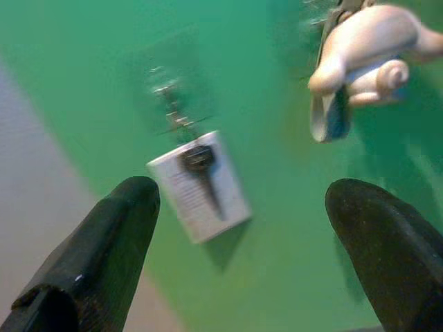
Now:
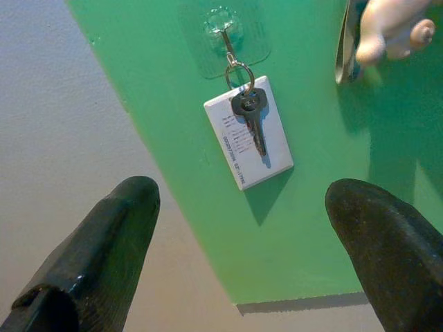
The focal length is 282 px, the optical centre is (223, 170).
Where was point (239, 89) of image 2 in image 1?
[186, 146]
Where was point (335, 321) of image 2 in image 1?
out of view
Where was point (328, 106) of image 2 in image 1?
[279, 159]
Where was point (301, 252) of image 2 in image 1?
[265, 301]
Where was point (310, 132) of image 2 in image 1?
[264, 184]
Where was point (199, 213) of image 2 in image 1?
[156, 267]
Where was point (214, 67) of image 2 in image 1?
[160, 124]
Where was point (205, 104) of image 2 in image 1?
[151, 163]
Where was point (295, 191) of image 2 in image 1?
[253, 242]
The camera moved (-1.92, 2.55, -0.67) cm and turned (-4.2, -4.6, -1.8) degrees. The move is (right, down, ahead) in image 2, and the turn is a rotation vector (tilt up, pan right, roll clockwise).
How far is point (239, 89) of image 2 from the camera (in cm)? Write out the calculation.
Match in image 1: (186, 146)
Lens distortion: small
Corrected for the turn = (186, 146) rotated by (4.2, 4.6, 1.8) degrees = (210, 124)
Disparity in y = 124 - 89 = 35 px
Pixels from centre = 124 - 170 = -46 px
Depth = (focal length × move down - pixels from centre × move ahead) / disparity = (282 × 2.55 - (-46) × (-0.67)) / 35 = (719.1 - 30.82) / 35 = 688.28 / 35 = 19.7 cm
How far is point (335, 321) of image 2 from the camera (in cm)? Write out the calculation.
Match in image 1: out of view, so can't triangulate
Depth ≈ 36.4 cm
